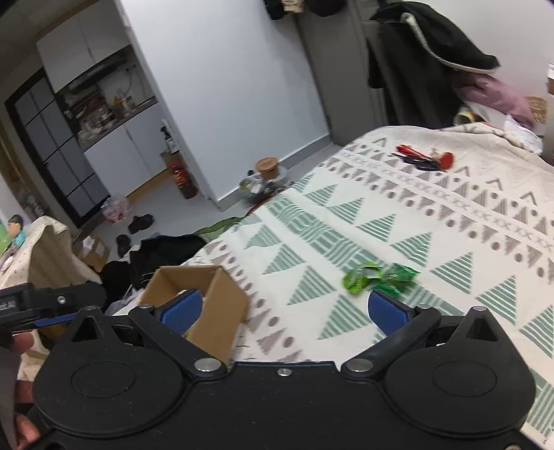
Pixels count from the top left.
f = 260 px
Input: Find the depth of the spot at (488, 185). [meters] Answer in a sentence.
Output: The estimated depth of the spot at (488, 185) from the camera is 0.4 m.
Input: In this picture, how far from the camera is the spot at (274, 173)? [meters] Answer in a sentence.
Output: From the lens, the spot at (274, 173) is about 1.5 m away.
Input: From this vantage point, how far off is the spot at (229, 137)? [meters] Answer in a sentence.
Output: Along the camera's viewing axis, the spot at (229, 137) is 1.4 m out.
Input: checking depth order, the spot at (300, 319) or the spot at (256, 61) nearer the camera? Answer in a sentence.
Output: Between the spot at (300, 319) and the spot at (256, 61), the lens is nearest to the spot at (300, 319).
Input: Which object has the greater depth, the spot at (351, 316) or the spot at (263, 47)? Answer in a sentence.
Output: Of the spot at (351, 316) and the spot at (263, 47), the camera is farther from the spot at (263, 47).
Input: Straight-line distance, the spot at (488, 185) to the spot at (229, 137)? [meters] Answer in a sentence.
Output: The actual distance between the spot at (488, 185) and the spot at (229, 137) is close to 1.3 m.
